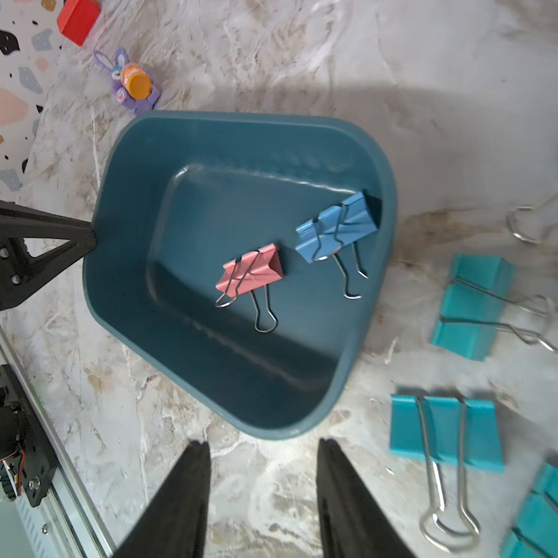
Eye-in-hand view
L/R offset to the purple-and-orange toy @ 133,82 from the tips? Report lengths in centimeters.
From here, 13.5 centimeters left.
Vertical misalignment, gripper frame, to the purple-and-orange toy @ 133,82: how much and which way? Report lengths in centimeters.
11.1 centimeters up in the tool frame.
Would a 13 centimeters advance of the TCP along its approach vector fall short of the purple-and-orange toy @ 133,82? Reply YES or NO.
YES
